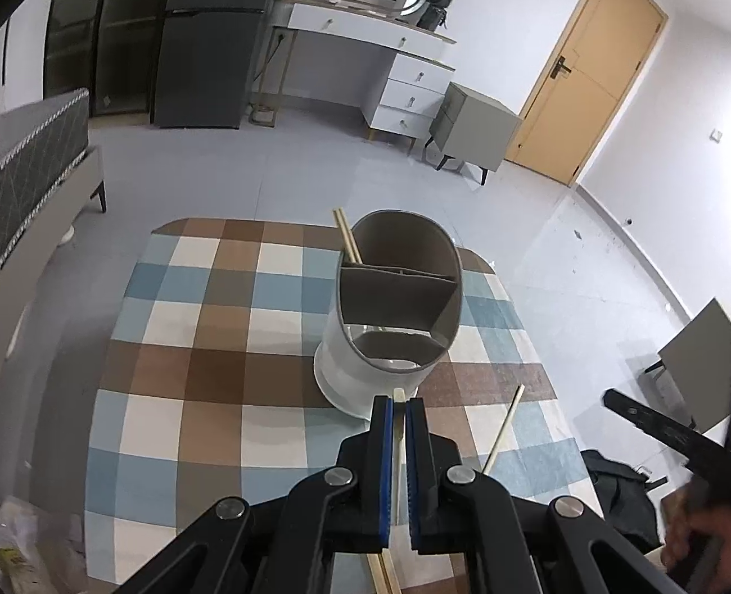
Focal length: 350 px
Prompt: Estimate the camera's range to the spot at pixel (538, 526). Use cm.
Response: 5.7 cm.

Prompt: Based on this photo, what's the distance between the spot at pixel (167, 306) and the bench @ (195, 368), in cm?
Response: 9.6 cm.

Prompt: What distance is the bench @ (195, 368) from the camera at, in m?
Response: 0.328 m.

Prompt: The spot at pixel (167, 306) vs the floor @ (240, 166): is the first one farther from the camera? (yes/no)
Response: No.

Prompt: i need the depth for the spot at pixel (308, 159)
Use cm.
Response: 150.4 cm.

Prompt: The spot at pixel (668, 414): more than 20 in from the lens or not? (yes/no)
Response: Yes.

